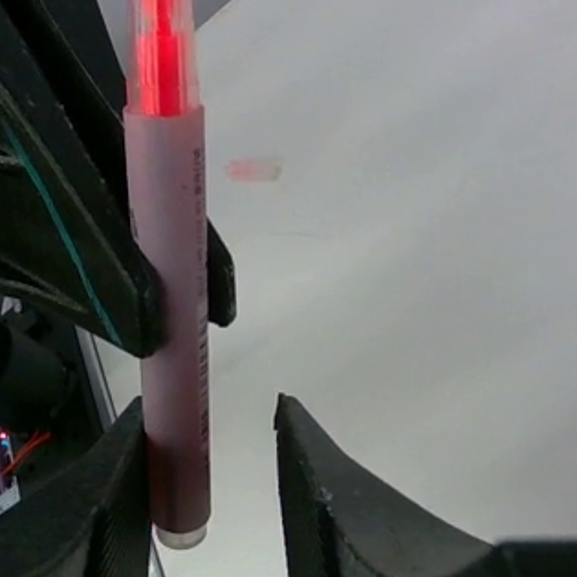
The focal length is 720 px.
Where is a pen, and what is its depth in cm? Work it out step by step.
Location: (165, 114)
Endpoints: (132, 216), (205, 214)
Span in pixels = √((205 − 132)² + (216 − 214)²) = 73 px
Physical span ≈ 1.0 cm
Depth = focal length × physical span ÷ span in pixels = 720 × 1.0 ÷ 73 = 9.9 cm
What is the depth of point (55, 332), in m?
0.52
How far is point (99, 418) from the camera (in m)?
0.47
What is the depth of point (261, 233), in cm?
47.6
